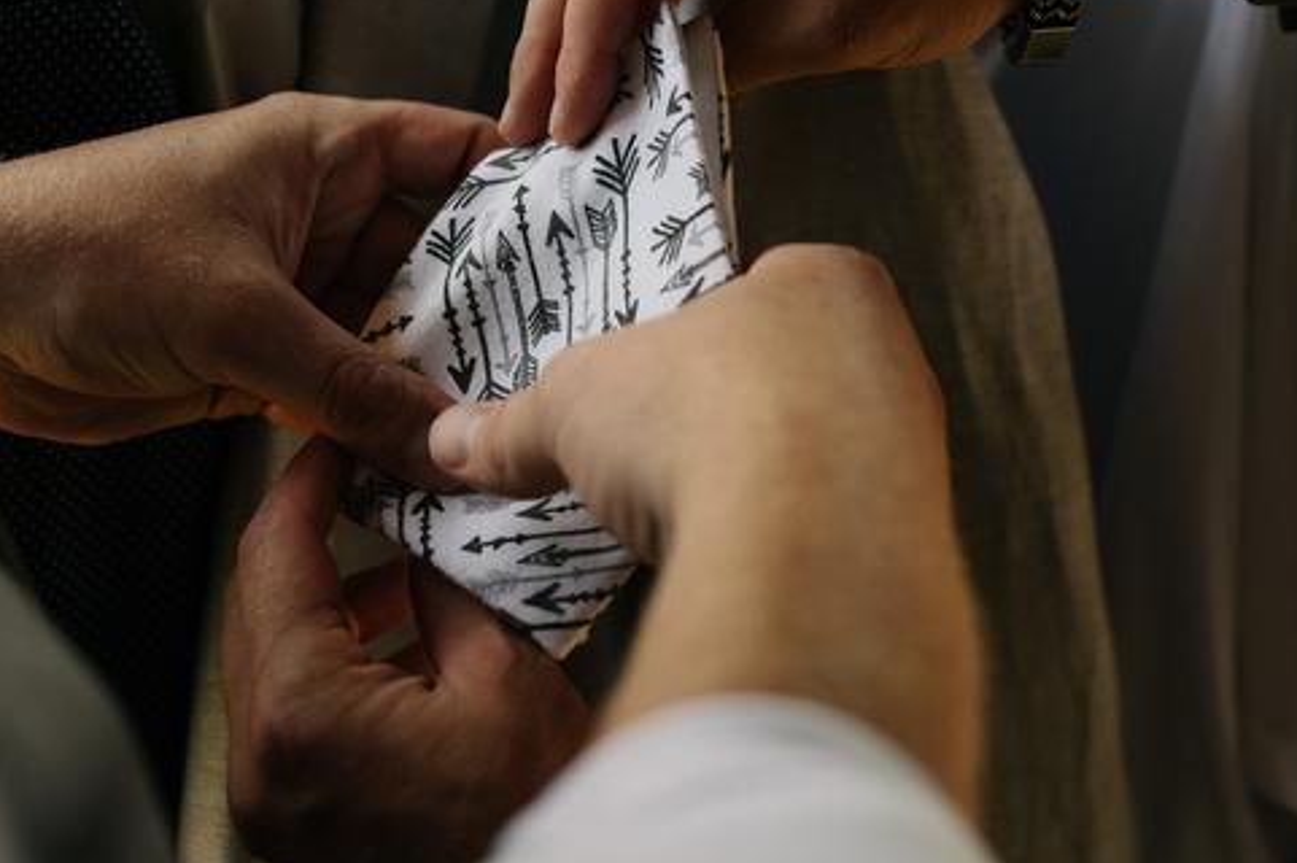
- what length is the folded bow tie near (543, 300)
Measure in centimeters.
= 14.0
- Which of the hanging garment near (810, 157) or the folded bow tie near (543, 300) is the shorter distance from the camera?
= folded bow tie
